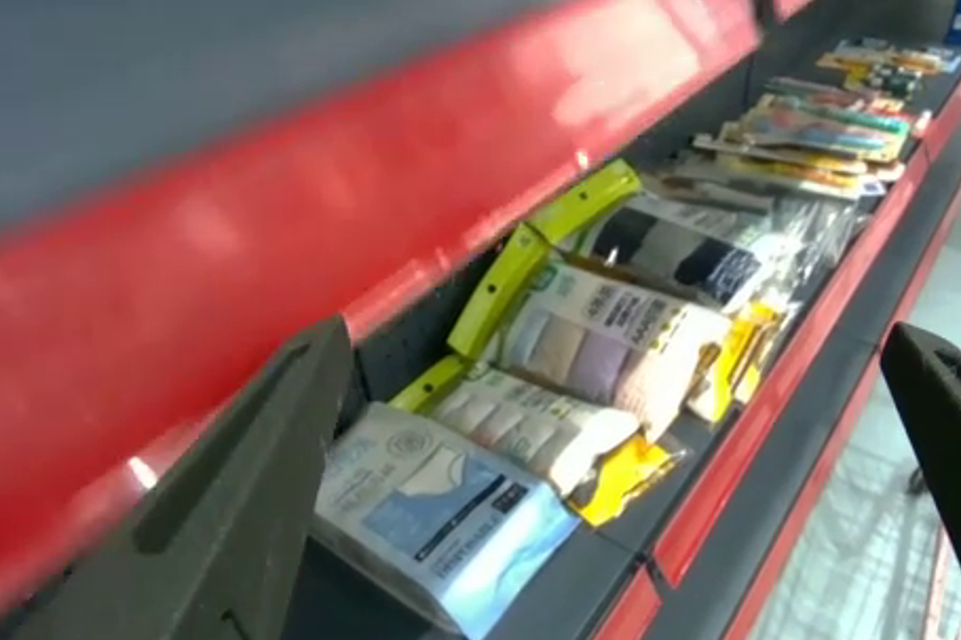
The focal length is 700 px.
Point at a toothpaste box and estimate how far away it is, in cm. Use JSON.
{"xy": [440, 520], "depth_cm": 49.5}
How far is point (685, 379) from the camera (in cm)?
59.9
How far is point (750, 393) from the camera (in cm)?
64.9
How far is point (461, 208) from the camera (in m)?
0.155
